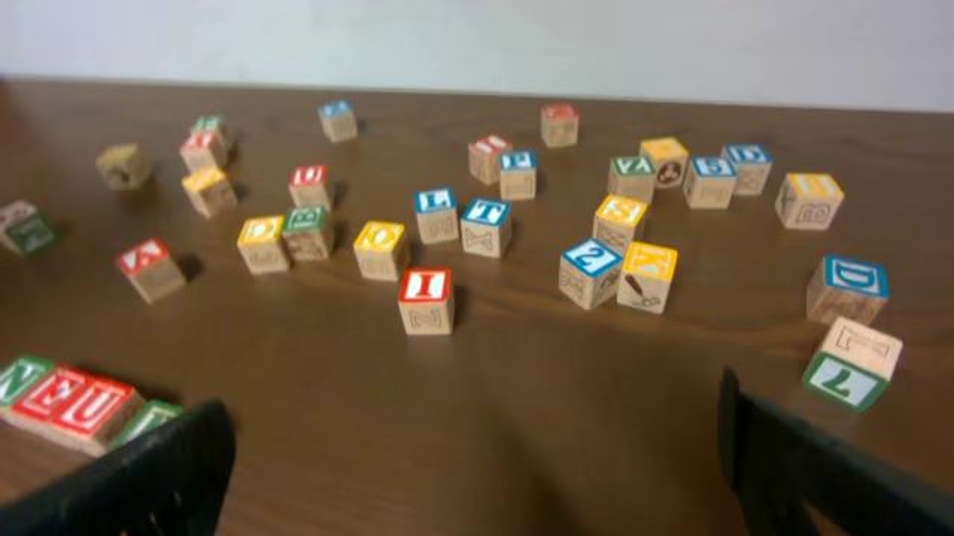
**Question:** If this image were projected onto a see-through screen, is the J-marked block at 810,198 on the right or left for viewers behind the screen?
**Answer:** Left.

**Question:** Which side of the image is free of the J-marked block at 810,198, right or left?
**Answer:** Left.

